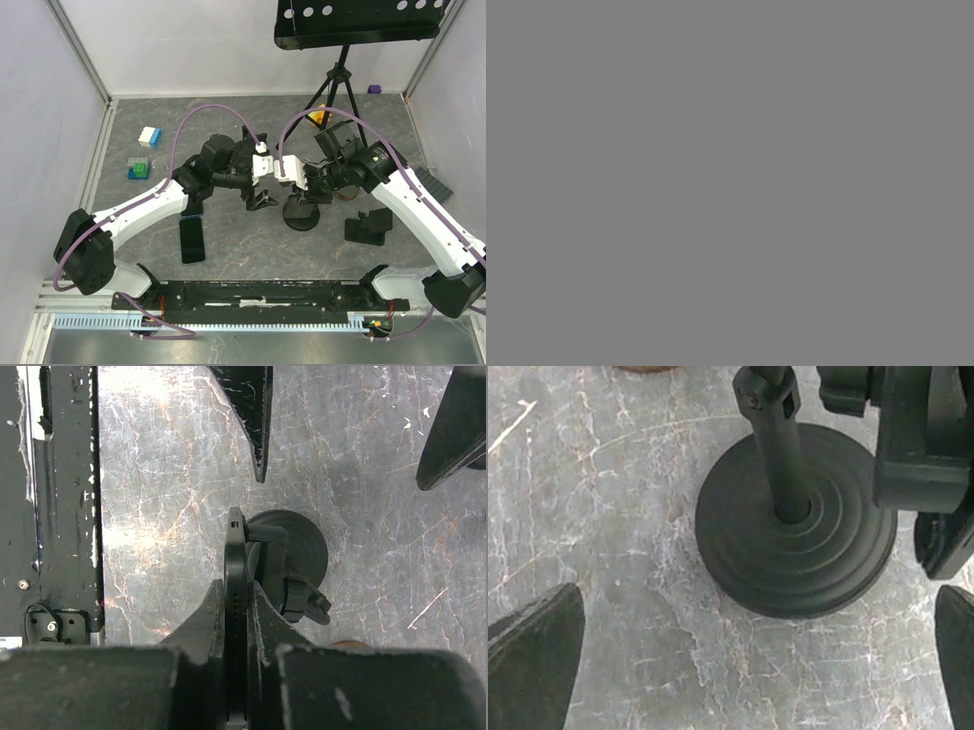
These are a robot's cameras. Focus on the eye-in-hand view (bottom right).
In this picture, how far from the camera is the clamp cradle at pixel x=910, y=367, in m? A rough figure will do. 0.15
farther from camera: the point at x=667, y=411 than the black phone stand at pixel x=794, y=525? yep
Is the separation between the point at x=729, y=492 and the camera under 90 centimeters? yep
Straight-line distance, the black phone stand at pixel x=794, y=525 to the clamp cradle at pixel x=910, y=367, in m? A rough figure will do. 0.19
